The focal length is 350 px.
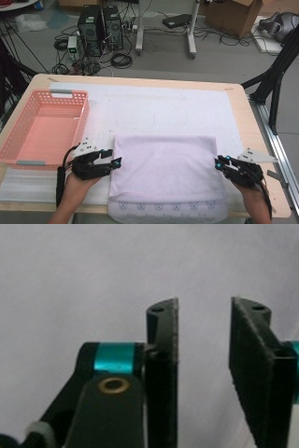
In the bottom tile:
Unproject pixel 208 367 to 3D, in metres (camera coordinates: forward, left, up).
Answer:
(0.161, -0.027, -0.014)

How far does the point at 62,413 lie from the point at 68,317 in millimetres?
118

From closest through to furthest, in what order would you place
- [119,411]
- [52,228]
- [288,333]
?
1. [119,411]
2. [288,333]
3. [52,228]

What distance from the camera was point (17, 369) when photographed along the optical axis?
16.9 centimetres

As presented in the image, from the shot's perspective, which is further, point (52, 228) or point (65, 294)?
point (52, 228)

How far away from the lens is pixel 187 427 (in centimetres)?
14.7

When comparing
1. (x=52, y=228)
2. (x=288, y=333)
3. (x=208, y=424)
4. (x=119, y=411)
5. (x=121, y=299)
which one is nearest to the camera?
(x=119, y=411)

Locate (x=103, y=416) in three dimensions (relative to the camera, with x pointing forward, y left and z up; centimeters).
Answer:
(6.1, 0.8, -1.4)

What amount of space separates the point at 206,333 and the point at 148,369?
0.322ft

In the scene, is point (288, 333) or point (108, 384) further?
point (288, 333)

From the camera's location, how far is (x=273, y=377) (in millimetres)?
74

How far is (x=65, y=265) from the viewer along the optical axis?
208mm

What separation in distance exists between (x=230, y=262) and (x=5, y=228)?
5.80 inches

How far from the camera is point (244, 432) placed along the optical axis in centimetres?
14.3

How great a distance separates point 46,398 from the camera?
16.0 cm

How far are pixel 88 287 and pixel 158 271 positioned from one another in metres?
0.04

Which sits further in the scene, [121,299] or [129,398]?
[121,299]

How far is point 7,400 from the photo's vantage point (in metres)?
0.16

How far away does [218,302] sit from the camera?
0.597ft

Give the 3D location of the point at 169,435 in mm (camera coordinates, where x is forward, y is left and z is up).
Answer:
(82, -5, -23)

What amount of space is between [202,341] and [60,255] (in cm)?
10.3

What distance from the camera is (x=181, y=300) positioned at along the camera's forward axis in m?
0.18
